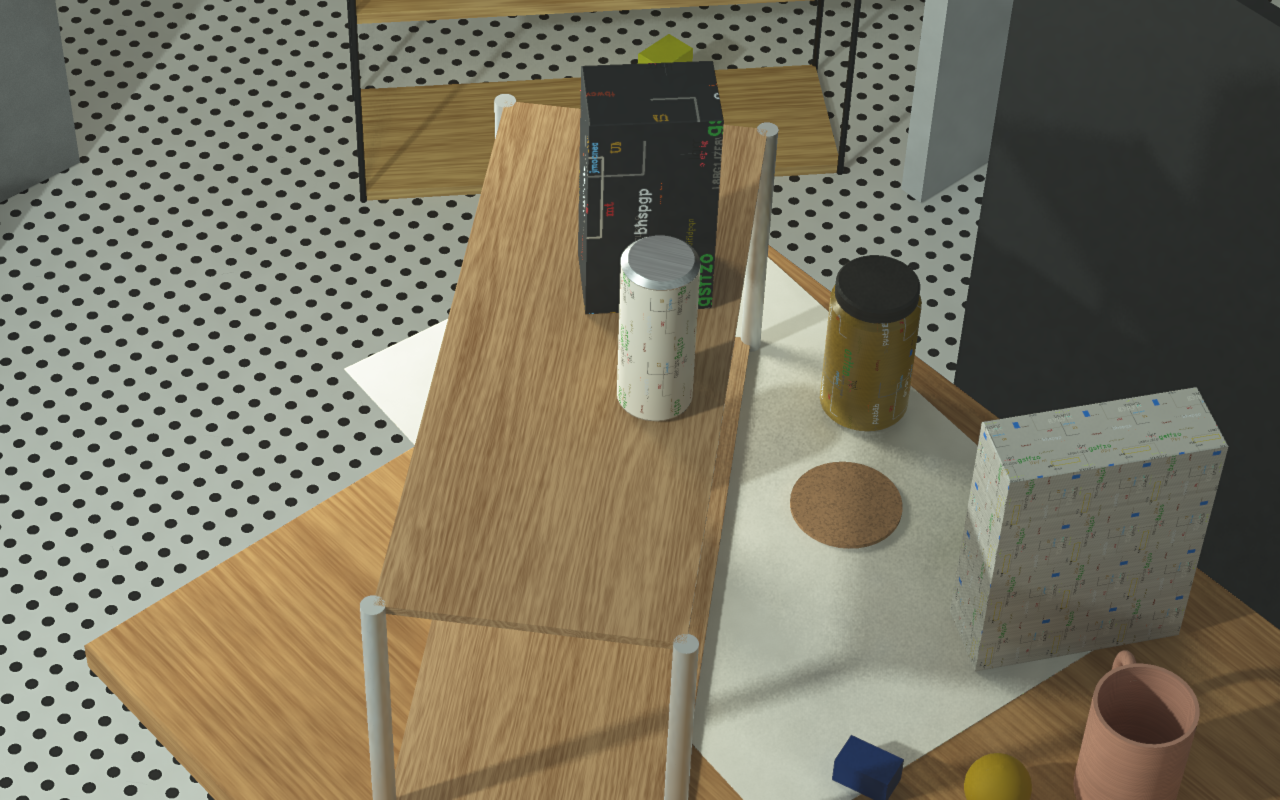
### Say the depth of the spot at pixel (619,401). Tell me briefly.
Depth: 1.95 m.

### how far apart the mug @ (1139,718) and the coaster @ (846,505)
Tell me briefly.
Somewhere around 0.31 m.

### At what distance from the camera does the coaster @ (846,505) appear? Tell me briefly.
The coaster @ (846,505) sits about 2.21 m away.

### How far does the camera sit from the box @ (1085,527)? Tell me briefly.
Its depth is about 2.00 m.

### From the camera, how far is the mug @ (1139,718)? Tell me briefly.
The camera is 2.02 m from the mug @ (1139,718).

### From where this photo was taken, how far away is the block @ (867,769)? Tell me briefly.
Roughly 2.00 m from the viewpoint.

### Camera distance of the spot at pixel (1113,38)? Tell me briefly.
2.44 m from the camera.

